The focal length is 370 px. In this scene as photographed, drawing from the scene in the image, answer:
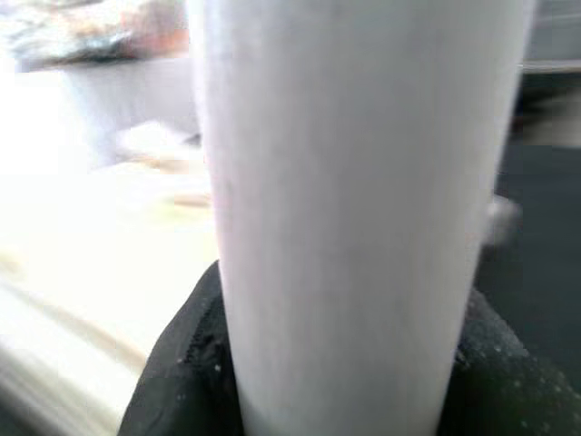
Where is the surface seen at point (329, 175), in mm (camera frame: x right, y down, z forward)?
(5, -5, 46)

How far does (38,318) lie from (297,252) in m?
0.253

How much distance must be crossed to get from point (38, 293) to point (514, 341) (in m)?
0.300

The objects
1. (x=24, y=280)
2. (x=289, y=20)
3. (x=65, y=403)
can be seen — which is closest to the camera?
(x=289, y=20)

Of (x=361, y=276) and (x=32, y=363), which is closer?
(x=361, y=276)

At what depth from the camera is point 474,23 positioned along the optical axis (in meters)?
0.040

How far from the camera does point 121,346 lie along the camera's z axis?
22.3 cm

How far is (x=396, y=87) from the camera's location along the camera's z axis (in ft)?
0.137

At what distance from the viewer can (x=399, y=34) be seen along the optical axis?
0.130ft

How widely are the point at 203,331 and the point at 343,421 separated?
0.026 metres

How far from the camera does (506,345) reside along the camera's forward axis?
6.1cm

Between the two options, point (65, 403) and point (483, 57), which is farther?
point (65, 403)

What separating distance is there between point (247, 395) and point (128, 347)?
0.194m

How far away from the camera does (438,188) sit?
4.8cm

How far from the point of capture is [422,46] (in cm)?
4.0

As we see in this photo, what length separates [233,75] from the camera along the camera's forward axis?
0.046 metres

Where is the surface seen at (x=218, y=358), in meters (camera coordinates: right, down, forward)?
(-0.012, 0.024, 0.060)

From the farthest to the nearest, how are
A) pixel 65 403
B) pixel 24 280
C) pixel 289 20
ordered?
pixel 24 280, pixel 65 403, pixel 289 20

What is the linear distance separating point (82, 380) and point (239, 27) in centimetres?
21.4

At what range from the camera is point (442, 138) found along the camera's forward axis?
0.045 meters

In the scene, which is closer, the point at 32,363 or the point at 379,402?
the point at 379,402

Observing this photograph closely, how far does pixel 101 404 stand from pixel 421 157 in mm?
203

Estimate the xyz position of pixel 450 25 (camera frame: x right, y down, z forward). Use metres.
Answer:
(0.017, -0.020, 0.040)
